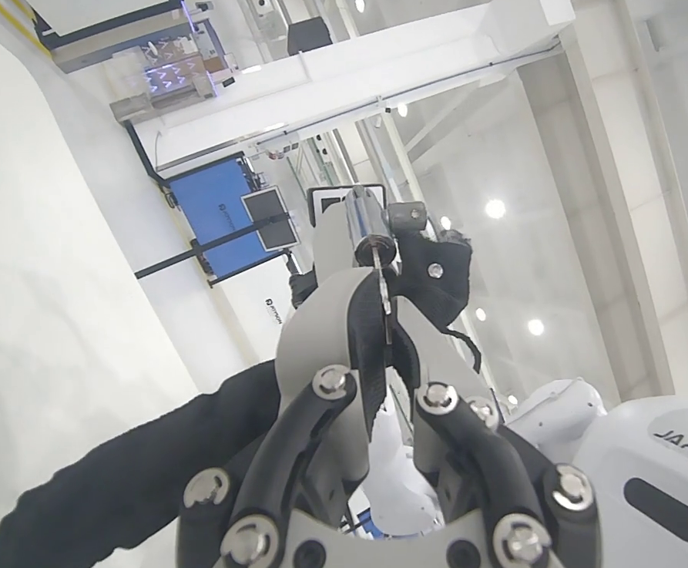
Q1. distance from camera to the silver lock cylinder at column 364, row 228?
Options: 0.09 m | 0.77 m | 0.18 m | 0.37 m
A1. 0.18 m

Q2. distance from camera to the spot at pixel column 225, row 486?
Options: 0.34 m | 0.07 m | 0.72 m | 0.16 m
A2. 0.07 m

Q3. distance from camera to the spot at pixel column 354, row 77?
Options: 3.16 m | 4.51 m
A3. 4.51 m

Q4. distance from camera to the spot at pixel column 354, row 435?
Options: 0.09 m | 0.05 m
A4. 0.09 m

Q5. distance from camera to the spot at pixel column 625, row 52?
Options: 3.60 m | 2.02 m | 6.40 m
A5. 3.60 m

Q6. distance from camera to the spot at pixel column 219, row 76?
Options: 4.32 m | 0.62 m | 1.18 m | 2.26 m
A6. 4.32 m

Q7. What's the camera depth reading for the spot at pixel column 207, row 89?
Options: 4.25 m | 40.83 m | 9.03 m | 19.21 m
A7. 4.25 m

